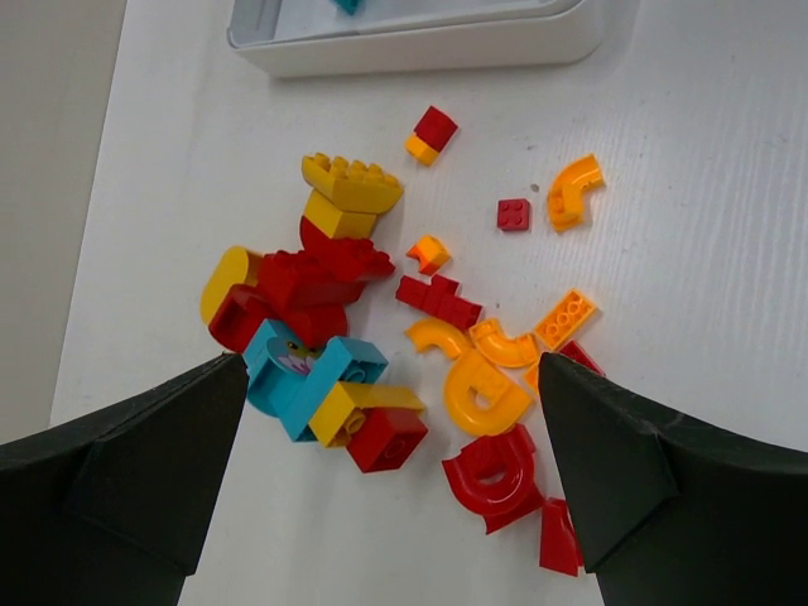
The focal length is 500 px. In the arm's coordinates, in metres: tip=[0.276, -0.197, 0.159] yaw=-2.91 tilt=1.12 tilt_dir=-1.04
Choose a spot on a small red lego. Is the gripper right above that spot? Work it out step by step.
Small red lego: at (511, 211)
Where the gripper would land: (531, 370)
Gap right in the image ≈ -0.006 m
Gap up in the image ≈ 0.090 m
Image right, in the arm's axes = (cos(yaw), sin(yaw)) = (cos(-2.91), sin(-2.91)) = (-0.973, -0.230)
Image up, in the arm's axes = (-sin(yaw), cos(yaw)) = (0.230, -0.973)
Move = gap right × image right + gap up × image up = -0.006 × (-0.973, -0.230) + 0.090 × (0.230, -0.973) = (0.027, -0.086) m
Goal = tip + move = (0.276, -0.197) + (0.027, -0.086) = (0.303, -0.283) m
Distance to move = √(0.027² + (-0.086)²) = 0.090 m
Lined up (within 0.02 m)? 0.090 ≥ 0.02, so no
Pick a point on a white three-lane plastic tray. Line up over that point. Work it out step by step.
White three-lane plastic tray: at (475, 43)
Where the gripper would land: (531, 370)
Gap right in the image ≈ -0.014 m
Gap up in the image ≈ 0.183 m
Image right, in the arm's axes = (cos(yaw), sin(yaw)) = (cos(-2.91), sin(-2.91)) = (-0.973, -0.230)
Image up, in the arm's axes = (-sin(yaw), cos(yaw)) = (0.230, -0.973)
Move = gap right × image right + gap up × image up = -0.014 × (-0.973, -0.230) + 0.183 × (0.230, -0.973) = (0.056, -0.175) m
Goal = tip + move = (0.276, -0.197) + (0.056, -0.175) = (0.332, -0.372) m
Distance to move = √(0.056² + (-0.175)²) = 0.184 m
Already lined up (within 0.02 m)? 0.184 ≥ 0.02, so no
